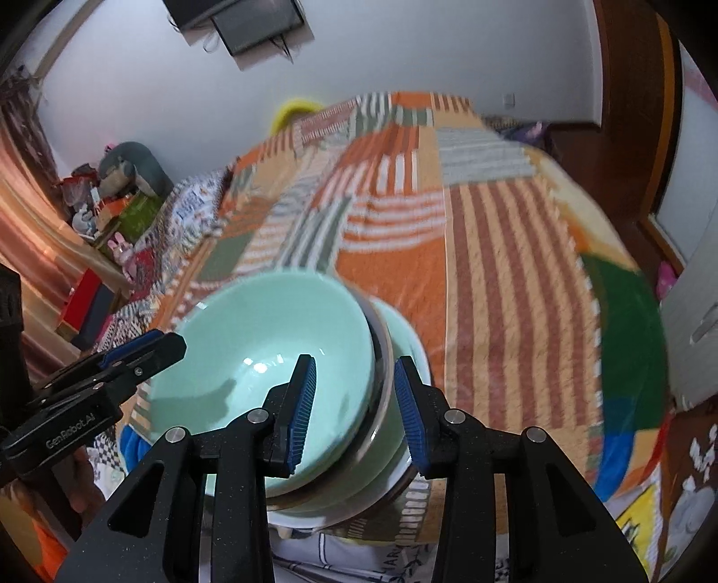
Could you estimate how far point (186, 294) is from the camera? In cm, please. 41.6 cm
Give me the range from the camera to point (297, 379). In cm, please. 9.7 cm
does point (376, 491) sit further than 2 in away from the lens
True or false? True
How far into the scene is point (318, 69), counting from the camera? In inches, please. 41.1 in
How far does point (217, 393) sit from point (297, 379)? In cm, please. 10.7 cm
